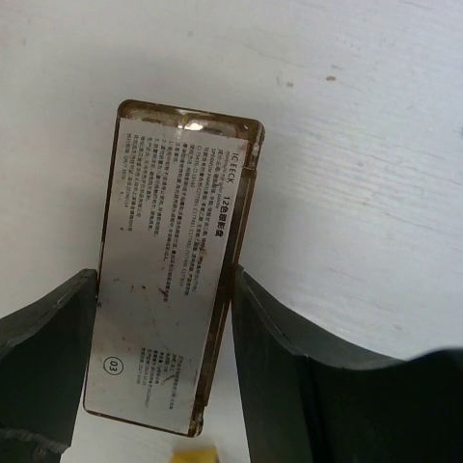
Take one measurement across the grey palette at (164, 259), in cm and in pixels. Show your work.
True size: about 12.6 cm
Edge pixels: (134, 423), (193, 109)
Size in the image = sqrt((193 - 134)^2 + (423 - 109)^2) = 319 px
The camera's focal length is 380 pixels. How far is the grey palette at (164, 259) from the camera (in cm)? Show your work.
Depth = focal length * true size / size in the image = 380 * 12.6 / 319 = 15.0 cm
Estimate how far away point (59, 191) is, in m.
0.168
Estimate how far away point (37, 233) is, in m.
0.175
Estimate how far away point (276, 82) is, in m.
0.146
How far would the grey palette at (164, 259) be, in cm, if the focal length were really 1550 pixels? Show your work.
Depth = focal length * true size / size in the image = 1550 * 12.6 / 319 = 61.2 cm
